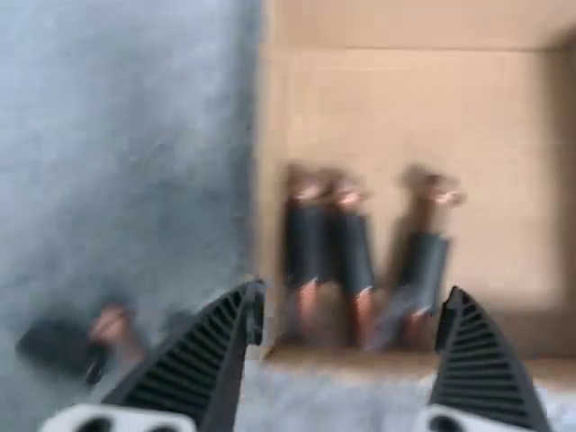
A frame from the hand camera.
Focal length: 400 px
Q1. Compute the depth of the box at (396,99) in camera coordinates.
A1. 0.198 metres

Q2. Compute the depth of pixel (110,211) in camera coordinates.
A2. 0.195 metres

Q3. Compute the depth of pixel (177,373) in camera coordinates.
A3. 0.085 metres

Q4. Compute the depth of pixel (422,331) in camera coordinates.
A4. 0.169 metres

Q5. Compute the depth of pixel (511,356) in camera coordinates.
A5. 0.091 metres

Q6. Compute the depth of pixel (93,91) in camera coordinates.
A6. 0.208 metres

